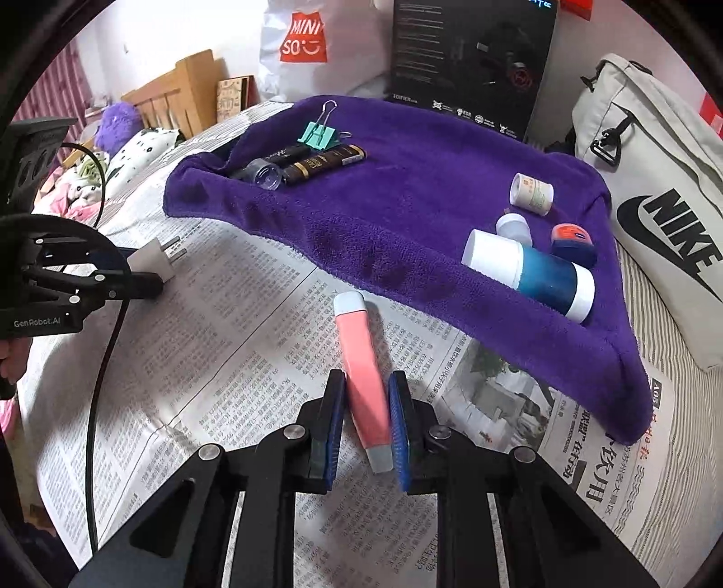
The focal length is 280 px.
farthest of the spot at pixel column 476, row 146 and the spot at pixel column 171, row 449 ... The spot at pixel column 476, row 146
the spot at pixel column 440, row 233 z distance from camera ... 17.7 centimeters
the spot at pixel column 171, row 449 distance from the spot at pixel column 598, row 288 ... 26.1 centimeters
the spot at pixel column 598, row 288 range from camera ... 13.3 centimeters
